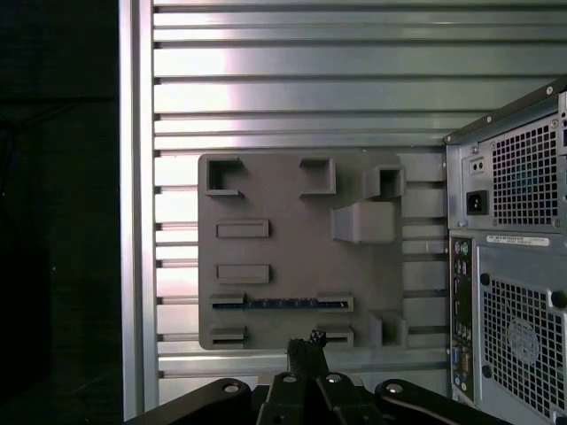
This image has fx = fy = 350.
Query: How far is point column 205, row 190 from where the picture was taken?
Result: 33.5 centimeters
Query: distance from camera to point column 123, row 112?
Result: 38.0 centimeters
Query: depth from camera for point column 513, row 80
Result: 39.0 centimeters
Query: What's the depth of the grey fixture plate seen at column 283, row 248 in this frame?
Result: 37.3 centimeters
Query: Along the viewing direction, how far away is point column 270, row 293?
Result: 37.2 centimeters
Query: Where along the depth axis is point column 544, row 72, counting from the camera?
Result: 39.1 centimeters
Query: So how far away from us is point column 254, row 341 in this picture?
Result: 37.1 centimeters
